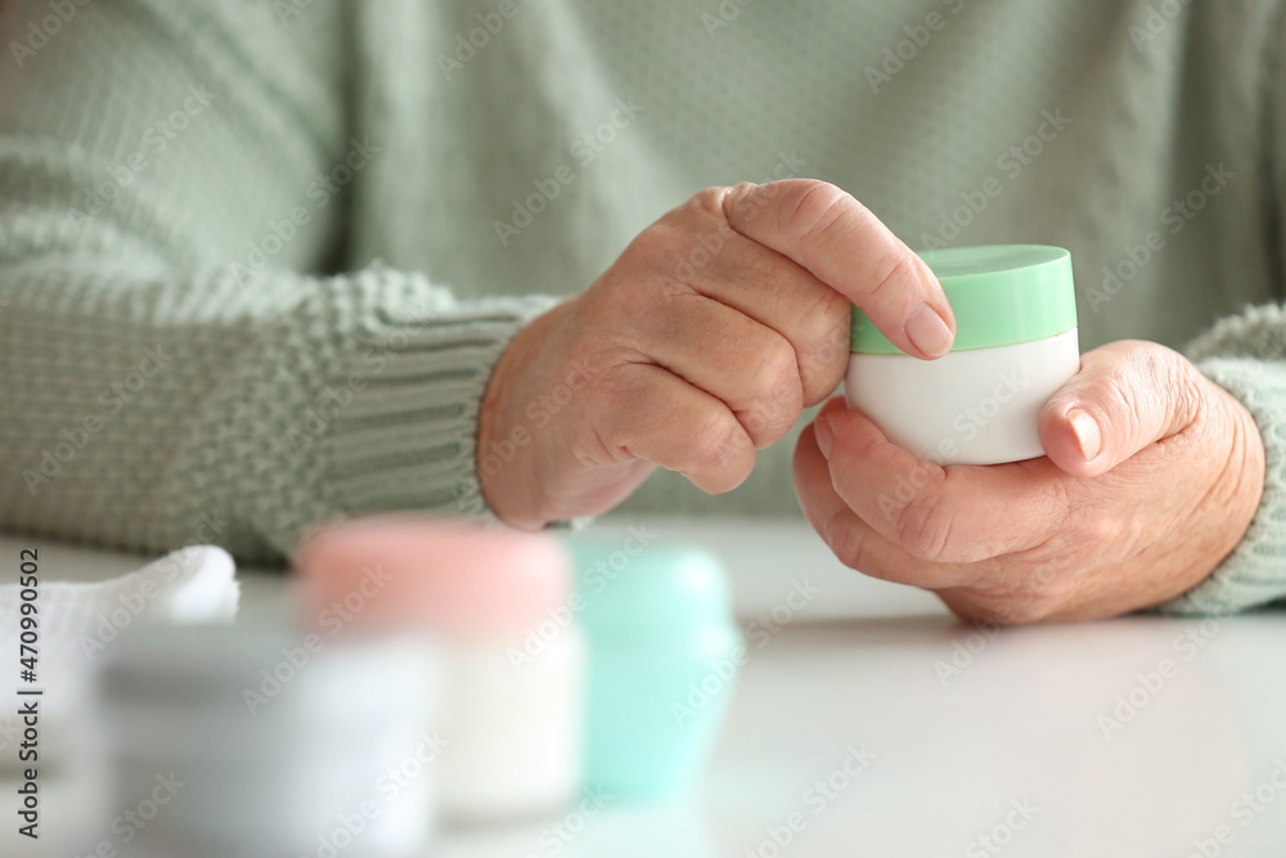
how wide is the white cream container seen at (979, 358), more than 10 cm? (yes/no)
No.
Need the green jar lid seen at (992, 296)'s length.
5.9 cm.
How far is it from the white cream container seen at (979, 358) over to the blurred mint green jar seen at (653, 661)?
12.6 cm.
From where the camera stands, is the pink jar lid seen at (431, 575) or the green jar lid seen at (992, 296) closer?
The pink jar lid.
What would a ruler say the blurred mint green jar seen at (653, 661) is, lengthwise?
5.8 cm.
